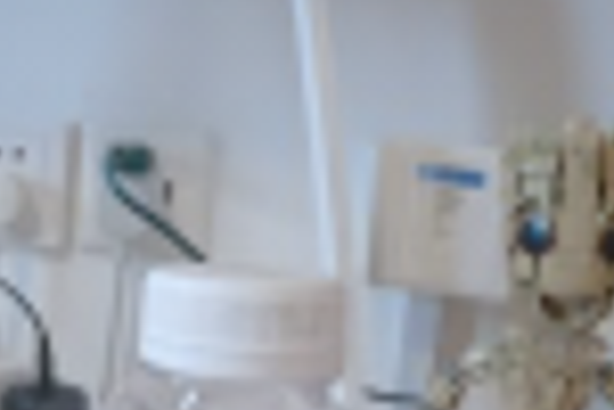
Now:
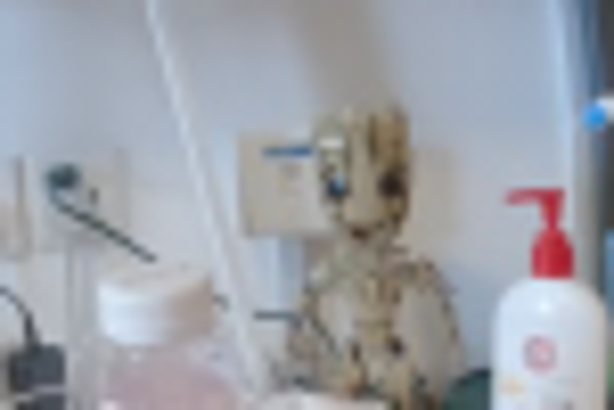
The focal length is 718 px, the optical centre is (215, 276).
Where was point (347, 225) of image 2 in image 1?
[539, 293]
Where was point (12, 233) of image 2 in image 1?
[50, 222]
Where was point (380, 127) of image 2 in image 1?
[610, 157]
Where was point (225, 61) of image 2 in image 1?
[375, 43]
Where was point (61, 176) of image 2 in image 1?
[128, 157]
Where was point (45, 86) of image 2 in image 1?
[129, 35]
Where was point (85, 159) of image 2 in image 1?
[164, 141]
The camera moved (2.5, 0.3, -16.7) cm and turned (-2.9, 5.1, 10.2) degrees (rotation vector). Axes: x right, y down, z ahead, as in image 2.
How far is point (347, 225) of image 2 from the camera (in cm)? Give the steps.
In image 1: (539, 293)
Lens distortion: too large to triangulate
Depth by eye ≈ 46.4 cm
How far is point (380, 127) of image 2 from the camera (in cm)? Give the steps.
In image 1: (610, 157)
Lens distortion: too large to triangulate
Depth by eye ≈ 44.3 cm
